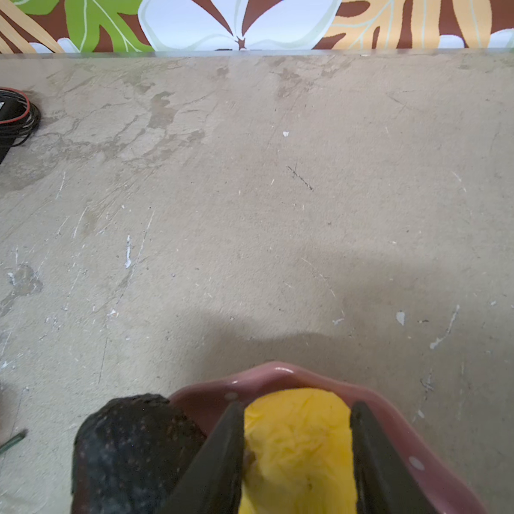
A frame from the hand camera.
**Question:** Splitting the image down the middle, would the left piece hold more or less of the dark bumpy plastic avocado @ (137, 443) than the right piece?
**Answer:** more

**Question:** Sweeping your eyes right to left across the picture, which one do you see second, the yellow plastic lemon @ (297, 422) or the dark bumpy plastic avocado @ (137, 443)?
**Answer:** the dark bumpy plastic avocado

